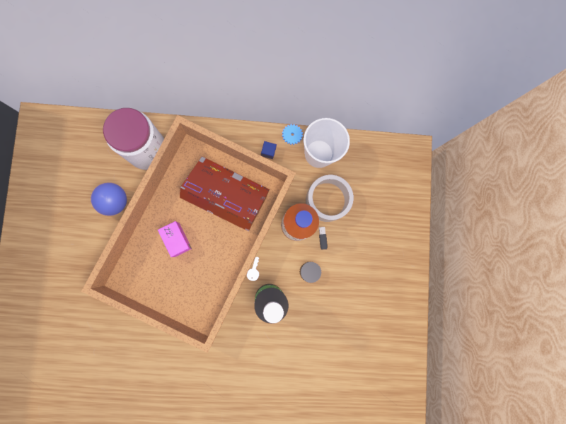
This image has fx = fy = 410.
How far does the camera sit from the box seen at x=223, y=193?
Answer: about 0.808 m
What is the depth value of the point at x=163, y=111?
Answer: about 1.540 m
Tell me if the cup seen at x=325, y=142 is beyond 2 m from the camera. Return a boolean.
Answer: false
Is the point at x=163, y=34 nearer the camera than the point at x=277, y=177 is? Return a boolean.
Answer: false
